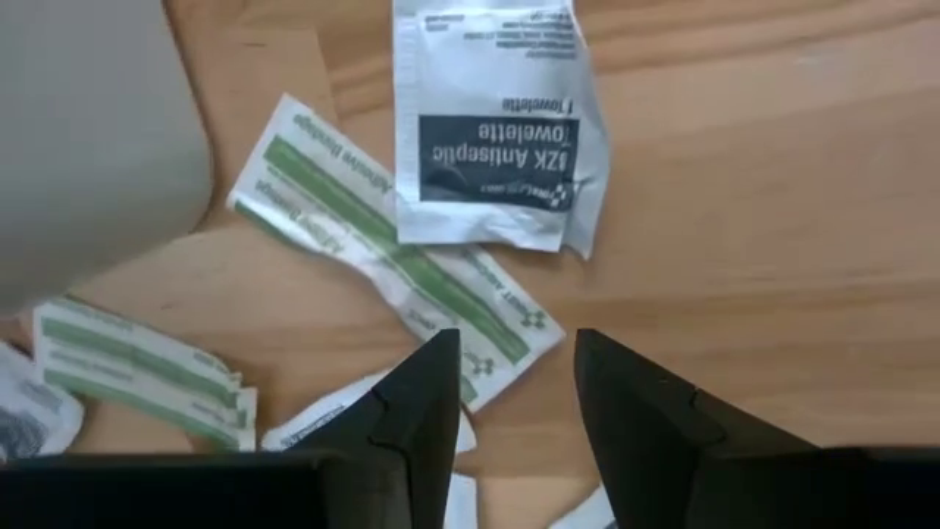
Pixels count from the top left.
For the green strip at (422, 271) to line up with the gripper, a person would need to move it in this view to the right.
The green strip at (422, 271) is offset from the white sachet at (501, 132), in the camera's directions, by 0.020 metres to the left, 0.031 metres down and 0.016 metres forward.
